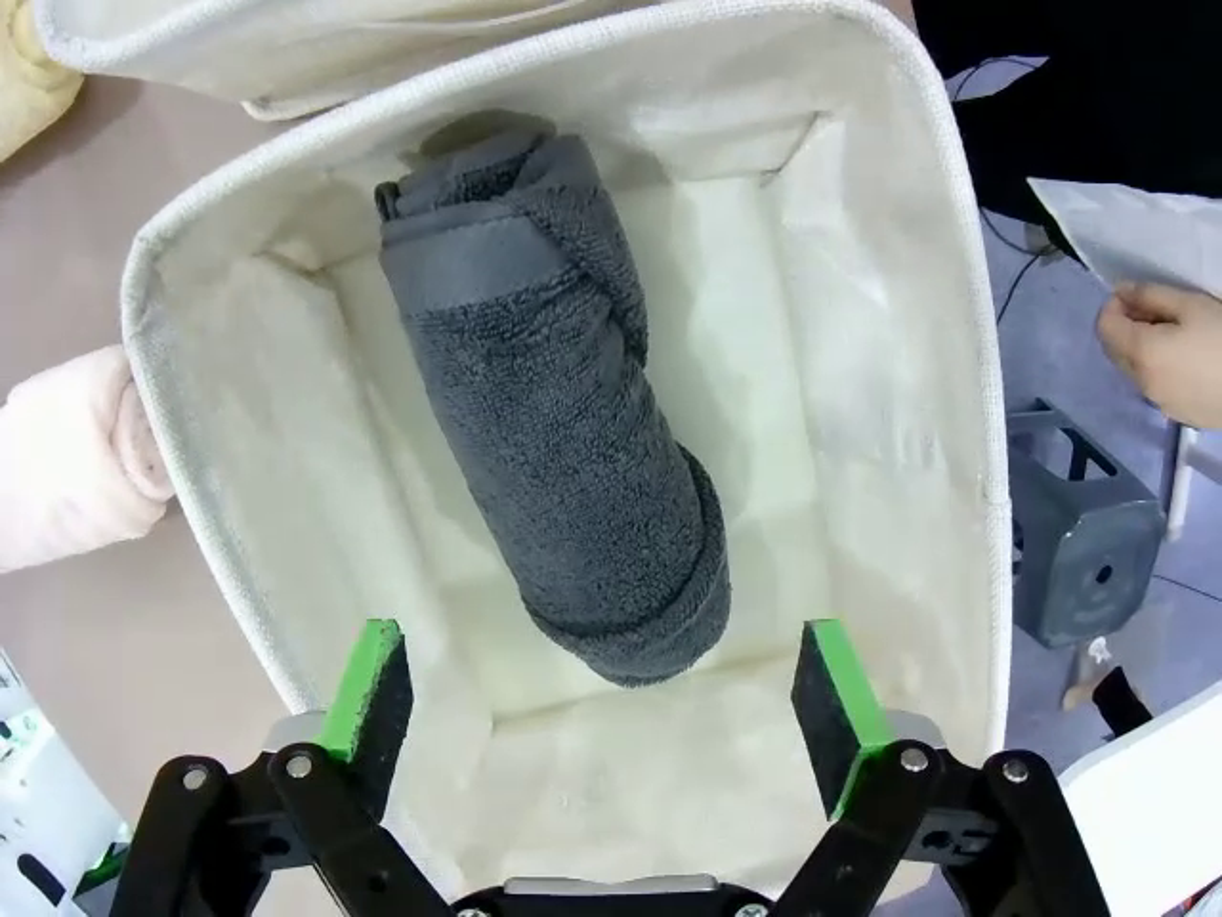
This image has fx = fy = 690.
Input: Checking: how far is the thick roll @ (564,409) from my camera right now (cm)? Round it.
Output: 20 cm
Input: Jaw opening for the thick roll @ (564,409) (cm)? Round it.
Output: 7 cm
